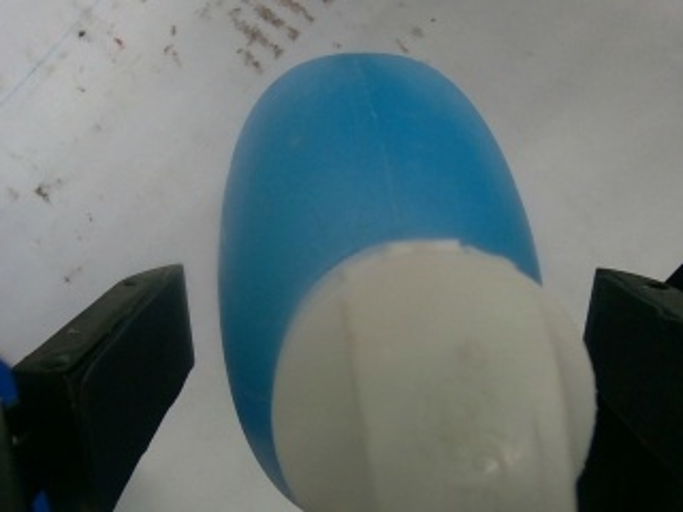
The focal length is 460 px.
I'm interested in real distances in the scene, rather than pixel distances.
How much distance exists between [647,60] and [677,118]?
0.034 metres

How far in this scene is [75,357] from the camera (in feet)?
0.210

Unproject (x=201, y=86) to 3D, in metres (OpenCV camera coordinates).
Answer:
(-0.067, -0.081, 0.220)

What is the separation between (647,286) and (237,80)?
195 millimetres

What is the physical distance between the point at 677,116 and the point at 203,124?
0.241 m

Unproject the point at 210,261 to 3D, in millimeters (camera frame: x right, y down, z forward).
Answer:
(-65, 3, 228)

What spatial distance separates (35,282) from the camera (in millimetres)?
222

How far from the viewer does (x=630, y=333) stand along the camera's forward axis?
0.082 metres

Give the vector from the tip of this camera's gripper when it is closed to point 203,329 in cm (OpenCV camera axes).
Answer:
(-7.8, 2.9, 11.7)

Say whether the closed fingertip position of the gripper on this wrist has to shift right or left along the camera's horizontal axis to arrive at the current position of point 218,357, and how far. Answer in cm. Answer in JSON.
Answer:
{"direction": "left", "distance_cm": 7.1}

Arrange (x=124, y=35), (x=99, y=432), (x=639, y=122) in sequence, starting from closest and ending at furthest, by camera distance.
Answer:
1. (x=99, y=432)
2. (x=124, y=35)
3. (x=639, y=122)

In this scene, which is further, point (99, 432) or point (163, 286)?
point (163, 286)

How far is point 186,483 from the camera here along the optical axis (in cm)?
23.8

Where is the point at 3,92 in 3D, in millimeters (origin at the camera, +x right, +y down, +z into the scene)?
(-158, -76, 213)

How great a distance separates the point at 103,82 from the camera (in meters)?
0.216

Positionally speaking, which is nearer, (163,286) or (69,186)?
(163,286)

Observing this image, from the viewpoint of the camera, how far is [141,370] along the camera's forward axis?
80mm

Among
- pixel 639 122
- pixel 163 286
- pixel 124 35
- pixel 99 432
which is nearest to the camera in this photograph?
pixel 99 432

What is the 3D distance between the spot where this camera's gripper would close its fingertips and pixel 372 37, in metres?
0.158

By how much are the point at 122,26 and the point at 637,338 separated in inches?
9.37

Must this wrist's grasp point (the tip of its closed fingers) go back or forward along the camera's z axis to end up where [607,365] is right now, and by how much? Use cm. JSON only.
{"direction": "back", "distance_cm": 2.6}

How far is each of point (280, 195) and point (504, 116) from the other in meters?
0.199

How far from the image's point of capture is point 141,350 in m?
0.080

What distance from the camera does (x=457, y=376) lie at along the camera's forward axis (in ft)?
0.129

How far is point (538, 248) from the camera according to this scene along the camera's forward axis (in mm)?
240

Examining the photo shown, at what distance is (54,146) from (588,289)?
0.907 ft

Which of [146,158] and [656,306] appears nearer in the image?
[656,306]
